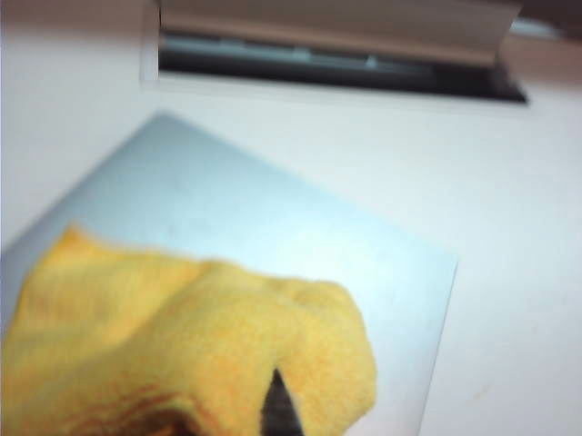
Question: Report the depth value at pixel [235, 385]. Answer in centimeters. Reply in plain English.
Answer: Pixel [235, 385] is at a depth of 9.3 cm.

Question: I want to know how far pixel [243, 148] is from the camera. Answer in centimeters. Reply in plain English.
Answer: Pixel [243, 148] is at a depth of 29.0 cm.

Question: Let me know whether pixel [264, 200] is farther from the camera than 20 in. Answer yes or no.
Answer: No

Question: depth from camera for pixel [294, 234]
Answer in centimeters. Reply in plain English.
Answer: Relative to the camera, pixel [294, 234] sits at a depth of 26.0 cm.

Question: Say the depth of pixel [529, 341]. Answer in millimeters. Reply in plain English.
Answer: Pixel [529, 341] appears at a camera distance of 281 mm.

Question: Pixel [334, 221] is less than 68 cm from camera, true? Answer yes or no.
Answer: Yes

